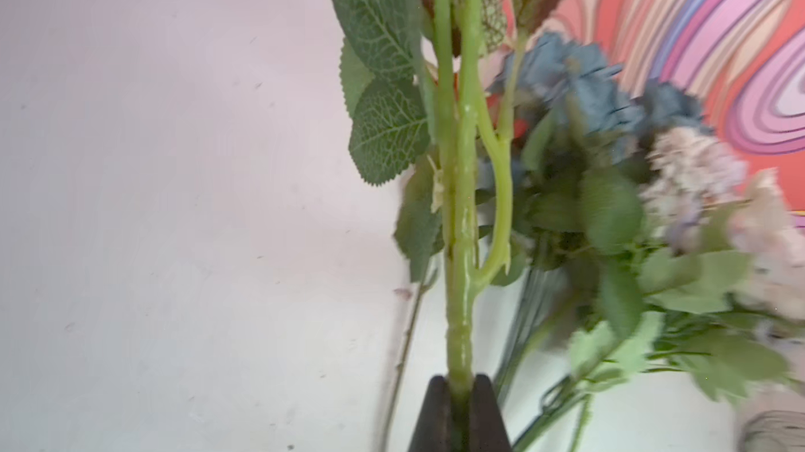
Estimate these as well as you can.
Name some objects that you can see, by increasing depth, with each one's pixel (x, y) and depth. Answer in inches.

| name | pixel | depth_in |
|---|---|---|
| pale pink artificial flower | [698, 171] | 9.9 |
| blue artificial flower | [665, 106] | 11.4 |
| blue artificial flower | [556, 70] | 11.4 |

